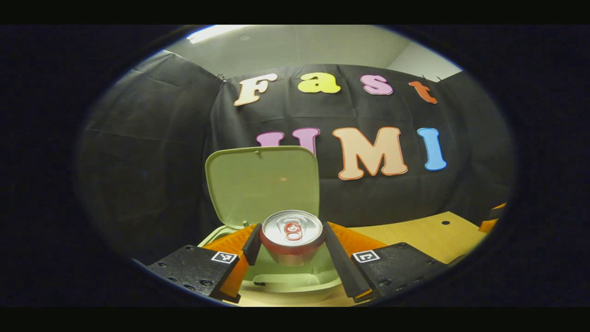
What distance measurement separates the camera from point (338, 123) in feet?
2.139

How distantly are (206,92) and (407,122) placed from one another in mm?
1255

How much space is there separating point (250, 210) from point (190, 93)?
2.895 ft

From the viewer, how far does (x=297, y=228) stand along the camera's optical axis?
127mm

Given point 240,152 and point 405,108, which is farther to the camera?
point 405,108

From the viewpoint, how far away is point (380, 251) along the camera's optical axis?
0.223 ft

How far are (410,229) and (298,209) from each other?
2.213ft

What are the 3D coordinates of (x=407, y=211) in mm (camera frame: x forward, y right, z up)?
(600, 627, -281)

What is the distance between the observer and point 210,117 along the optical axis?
812 mm

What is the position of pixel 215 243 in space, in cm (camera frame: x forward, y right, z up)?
(9.0, -6.4, -6.9)

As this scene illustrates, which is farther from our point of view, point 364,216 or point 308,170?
point 364,216

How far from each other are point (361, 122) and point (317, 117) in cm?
22.0

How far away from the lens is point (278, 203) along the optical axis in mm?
255

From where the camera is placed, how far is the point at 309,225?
13.2cm

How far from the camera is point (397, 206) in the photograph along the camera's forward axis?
24.31 inches

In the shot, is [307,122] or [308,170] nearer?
[308,170]

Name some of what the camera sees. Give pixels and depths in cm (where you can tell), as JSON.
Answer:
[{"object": "garbage bin", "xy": [295, 282]}, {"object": "pop can", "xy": [292, 236], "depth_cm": 11.8}]

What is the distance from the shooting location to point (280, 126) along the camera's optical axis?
0.716 metres
